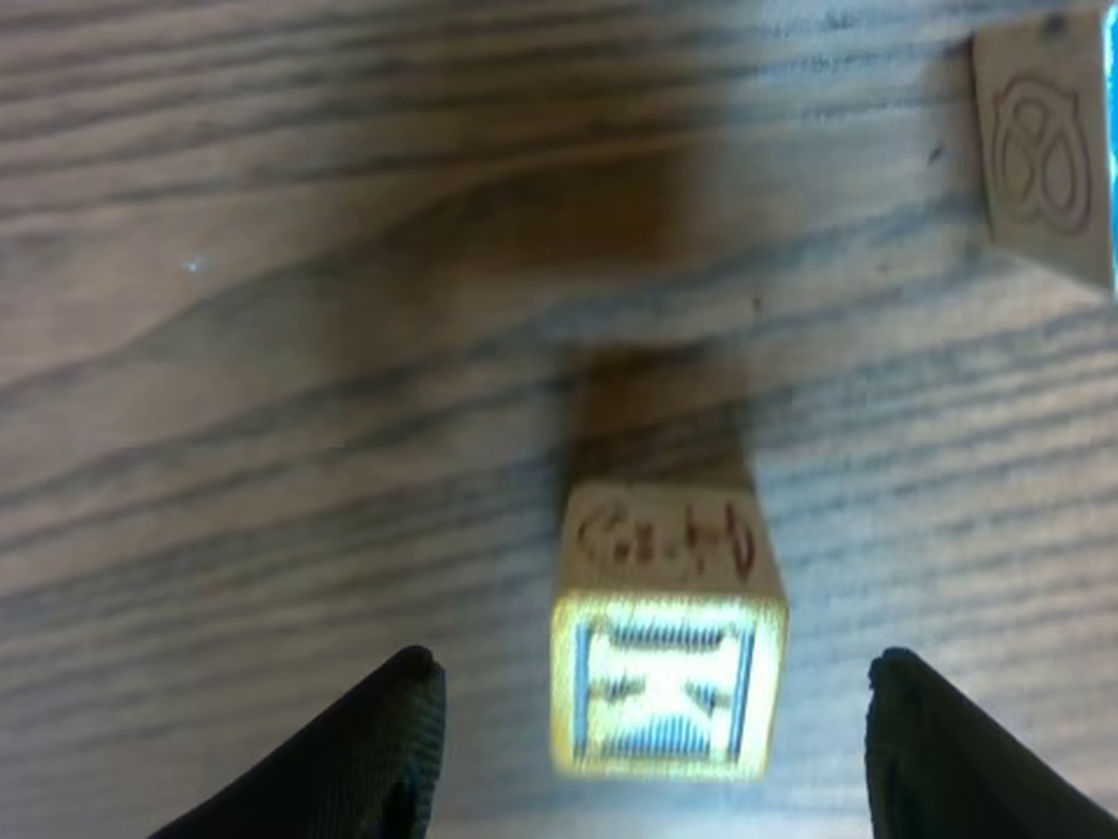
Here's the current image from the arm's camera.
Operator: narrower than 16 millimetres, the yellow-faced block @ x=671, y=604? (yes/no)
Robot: No.
